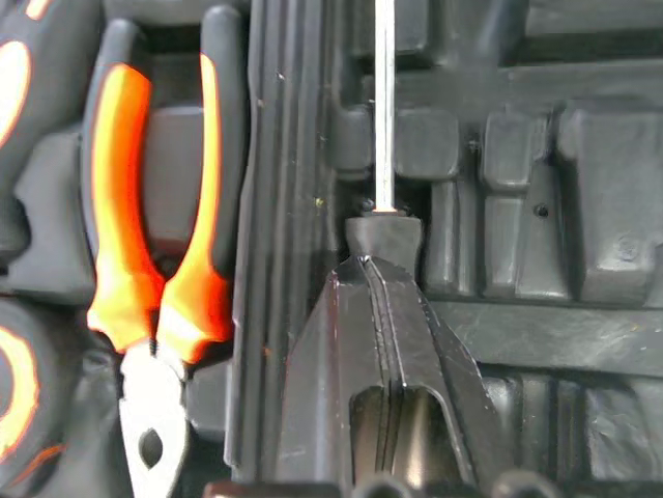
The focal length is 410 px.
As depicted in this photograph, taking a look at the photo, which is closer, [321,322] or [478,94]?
[321,322]

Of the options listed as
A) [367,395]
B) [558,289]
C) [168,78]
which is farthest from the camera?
[168,78]

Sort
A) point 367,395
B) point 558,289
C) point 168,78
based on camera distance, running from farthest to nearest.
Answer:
point 168,78, point 558,289, point 367,395

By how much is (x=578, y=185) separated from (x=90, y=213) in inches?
5.17

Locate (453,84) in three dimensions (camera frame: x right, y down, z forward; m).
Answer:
(0.036, -0.049, 0.120)

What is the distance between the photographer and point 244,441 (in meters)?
0.103

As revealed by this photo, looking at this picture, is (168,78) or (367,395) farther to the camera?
(168,78)

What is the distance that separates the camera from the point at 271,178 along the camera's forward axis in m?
0.108

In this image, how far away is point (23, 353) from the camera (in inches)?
4.66

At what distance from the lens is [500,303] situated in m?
0.110

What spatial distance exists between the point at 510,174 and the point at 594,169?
0.064ft

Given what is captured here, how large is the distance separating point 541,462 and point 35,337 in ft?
0.475

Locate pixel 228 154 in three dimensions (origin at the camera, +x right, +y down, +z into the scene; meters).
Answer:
(-0.027, -0.026, 0.111)

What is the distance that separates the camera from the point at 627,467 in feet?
0.302

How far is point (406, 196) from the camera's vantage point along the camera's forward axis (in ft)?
0.366

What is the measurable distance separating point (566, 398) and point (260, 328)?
0.080 metres

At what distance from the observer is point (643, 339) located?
0.106 metres

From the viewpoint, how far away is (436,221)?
0.354 feet

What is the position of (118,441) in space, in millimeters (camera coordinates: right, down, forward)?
(-60, 54, 116)

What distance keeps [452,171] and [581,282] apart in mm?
41

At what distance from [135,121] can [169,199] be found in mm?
26

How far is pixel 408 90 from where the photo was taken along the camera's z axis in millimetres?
123
